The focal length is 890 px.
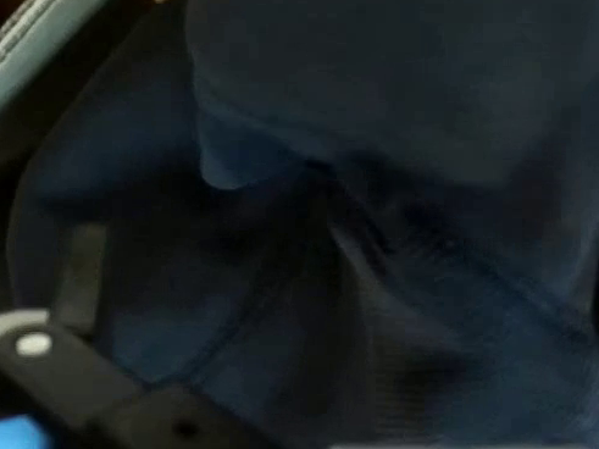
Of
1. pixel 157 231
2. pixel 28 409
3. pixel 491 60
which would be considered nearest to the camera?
pixel 28 409

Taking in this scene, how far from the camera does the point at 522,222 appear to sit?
187 mm

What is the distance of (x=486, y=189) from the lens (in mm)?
187

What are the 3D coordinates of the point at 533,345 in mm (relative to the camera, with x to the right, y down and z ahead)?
(48, 25, 195)

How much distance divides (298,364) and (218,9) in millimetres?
110

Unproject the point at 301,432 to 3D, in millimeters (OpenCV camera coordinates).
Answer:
(0, 57, 251)

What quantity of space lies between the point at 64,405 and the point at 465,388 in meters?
0.120

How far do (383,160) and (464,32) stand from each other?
30 mm

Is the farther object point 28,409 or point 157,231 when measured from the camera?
point 157,231

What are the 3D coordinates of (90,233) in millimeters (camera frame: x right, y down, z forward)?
(-35, 2, 149)

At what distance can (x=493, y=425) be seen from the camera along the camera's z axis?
203mm

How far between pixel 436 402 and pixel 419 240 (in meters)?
0.037

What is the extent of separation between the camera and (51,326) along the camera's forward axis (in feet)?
0.389

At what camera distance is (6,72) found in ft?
0.710

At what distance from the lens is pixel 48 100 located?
26.4 centimetres

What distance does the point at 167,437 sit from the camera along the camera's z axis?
0.293ft

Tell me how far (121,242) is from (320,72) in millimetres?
95

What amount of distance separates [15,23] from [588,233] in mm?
136

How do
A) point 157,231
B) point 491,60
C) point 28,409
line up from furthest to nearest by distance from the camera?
1. point 157,231
2. point 491,60
3. point 28,409

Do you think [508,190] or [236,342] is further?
[236,342]

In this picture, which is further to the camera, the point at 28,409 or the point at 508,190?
the point at 508,190

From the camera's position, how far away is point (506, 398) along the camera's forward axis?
0.657 feet

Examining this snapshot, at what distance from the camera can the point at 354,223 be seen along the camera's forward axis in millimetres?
203
